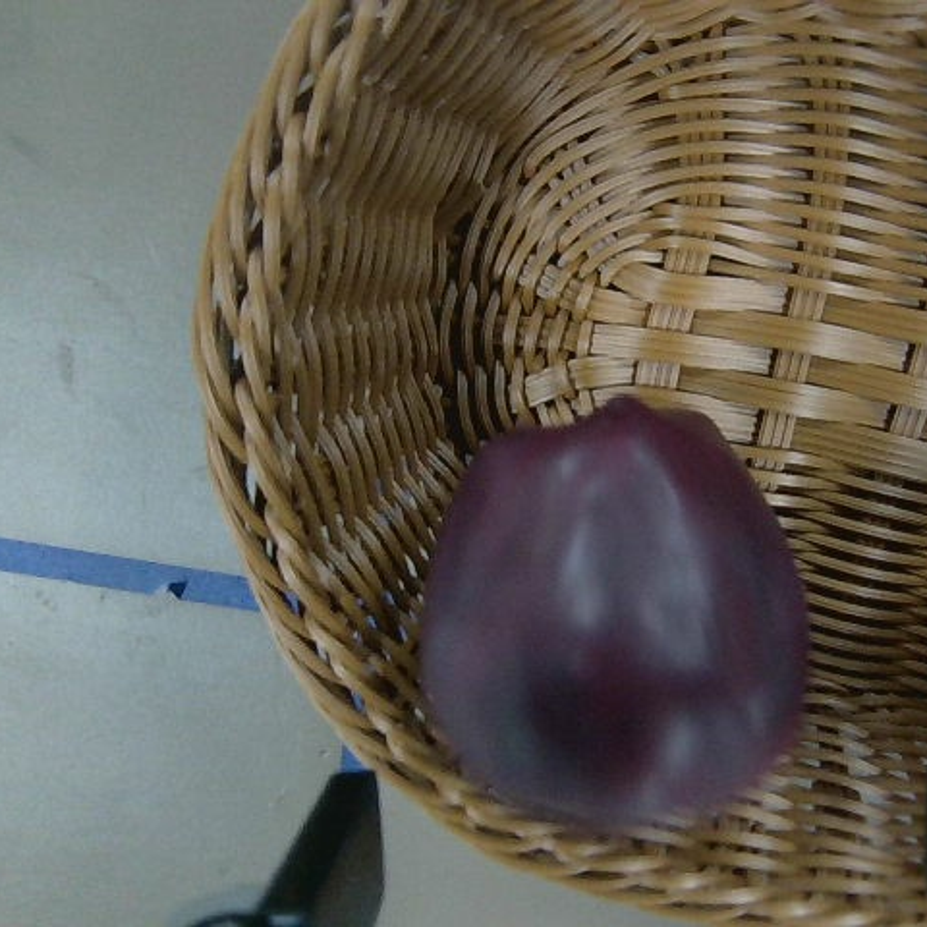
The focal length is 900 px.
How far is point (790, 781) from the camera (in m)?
0.228
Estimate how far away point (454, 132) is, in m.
0.204
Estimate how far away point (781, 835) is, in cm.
21.7
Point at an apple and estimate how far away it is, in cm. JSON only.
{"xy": [613, 636], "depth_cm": 17.0}
